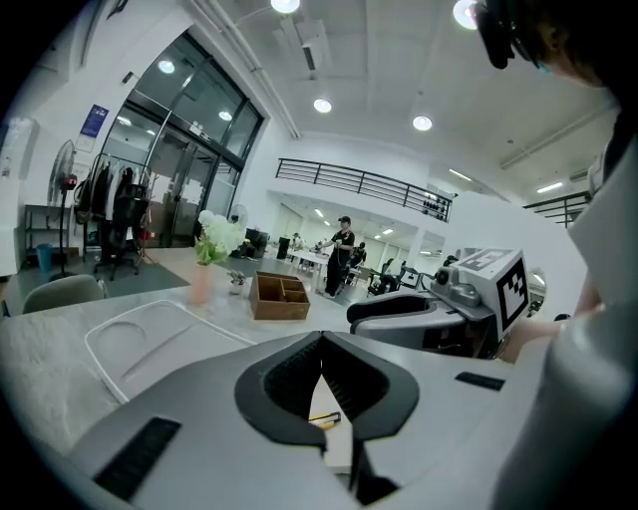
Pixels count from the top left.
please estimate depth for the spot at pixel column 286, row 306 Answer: 0.49m
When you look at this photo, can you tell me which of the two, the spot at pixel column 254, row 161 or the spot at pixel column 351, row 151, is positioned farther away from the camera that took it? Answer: The spot at pixel column 351, row 151
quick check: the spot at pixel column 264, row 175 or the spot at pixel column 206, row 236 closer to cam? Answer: The spot at pixel column 206, row 236
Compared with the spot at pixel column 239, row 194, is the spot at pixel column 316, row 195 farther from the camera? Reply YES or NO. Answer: YES
